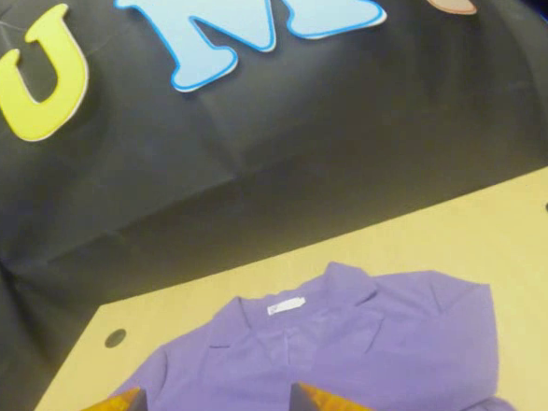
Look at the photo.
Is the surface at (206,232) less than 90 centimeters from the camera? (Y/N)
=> Y
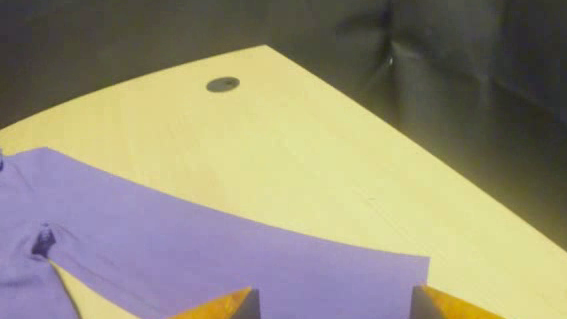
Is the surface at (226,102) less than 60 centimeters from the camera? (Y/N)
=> Y
